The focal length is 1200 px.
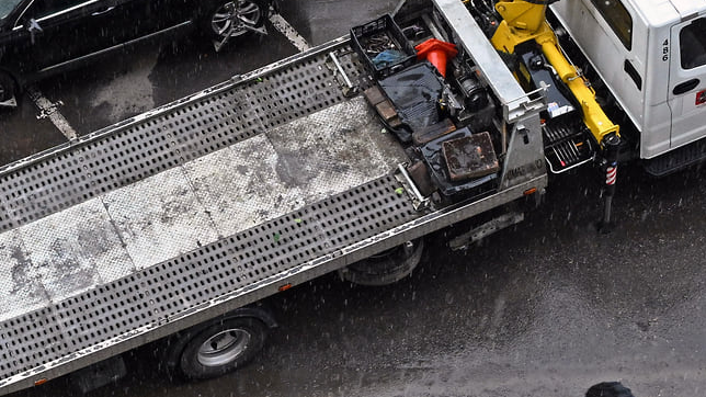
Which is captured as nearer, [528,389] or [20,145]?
[528,389]

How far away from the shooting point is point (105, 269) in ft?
29.1

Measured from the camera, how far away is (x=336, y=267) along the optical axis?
349 inches

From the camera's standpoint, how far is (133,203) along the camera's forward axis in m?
9.17

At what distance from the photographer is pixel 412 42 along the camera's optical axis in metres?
10.0

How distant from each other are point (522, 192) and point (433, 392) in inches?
66.9

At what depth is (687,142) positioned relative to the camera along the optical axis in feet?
32.1

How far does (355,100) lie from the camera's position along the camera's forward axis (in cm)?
967

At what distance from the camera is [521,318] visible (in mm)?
9780

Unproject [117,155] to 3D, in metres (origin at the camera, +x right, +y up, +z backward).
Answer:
(-1.86, 0.34, -9.45)

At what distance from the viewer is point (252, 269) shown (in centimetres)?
884

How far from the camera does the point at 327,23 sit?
467 inches

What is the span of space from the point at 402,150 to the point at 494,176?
77 cm

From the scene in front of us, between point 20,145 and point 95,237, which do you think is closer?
point 95,237

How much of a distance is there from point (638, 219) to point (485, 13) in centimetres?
219

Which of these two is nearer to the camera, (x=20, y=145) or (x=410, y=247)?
(x=410, y=247)

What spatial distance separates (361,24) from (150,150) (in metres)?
2.73

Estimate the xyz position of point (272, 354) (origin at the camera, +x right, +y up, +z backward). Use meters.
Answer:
(-0.65, -1.25, -9.65)

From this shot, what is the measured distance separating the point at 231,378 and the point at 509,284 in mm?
2398

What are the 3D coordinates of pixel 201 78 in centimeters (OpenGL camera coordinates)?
(-146, 116, -1147)

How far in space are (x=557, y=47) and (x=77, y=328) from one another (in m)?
4.42
